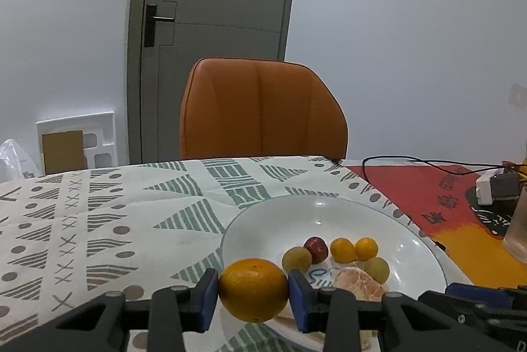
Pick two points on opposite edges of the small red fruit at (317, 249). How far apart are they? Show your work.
True size ≈ 2.5 cm
Edges: (310, 237), (323, 260)
Size in the image = √((323 − 310)² + (260 − 237)²) = 26 px
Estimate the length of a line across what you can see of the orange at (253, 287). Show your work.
True size ≈ 3.1 cm
Edges: (253, 258), (253, 322)
Size in the image = 322 − 258 = 64 px
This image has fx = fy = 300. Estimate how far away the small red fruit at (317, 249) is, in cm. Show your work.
Distance from the camera = focal length × true size ÷ size in the image = 300 × 2.5 ÷ 26 = 28.8 cm
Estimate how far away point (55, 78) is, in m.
1.197
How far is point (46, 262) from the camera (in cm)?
23.7
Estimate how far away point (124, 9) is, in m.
1.166
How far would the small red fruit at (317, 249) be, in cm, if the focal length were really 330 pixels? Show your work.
Distance from the camera = focal length × true size ÷ size in the image = 330 × 2.5 ÷ 26 = 31.7 cm
